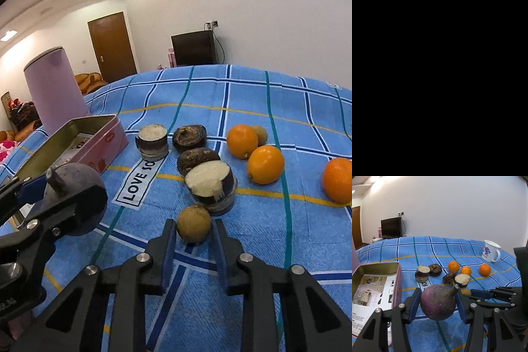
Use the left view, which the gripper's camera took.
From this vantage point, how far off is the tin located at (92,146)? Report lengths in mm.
182 millimeters.
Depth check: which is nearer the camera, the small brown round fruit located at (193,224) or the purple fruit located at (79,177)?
The purple fruit.
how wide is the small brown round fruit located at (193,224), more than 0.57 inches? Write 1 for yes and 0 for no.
1
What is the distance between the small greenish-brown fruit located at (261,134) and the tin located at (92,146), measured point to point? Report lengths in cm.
20.7 centimeters.
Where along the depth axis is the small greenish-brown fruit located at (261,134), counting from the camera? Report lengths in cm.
19.6 centimeters.
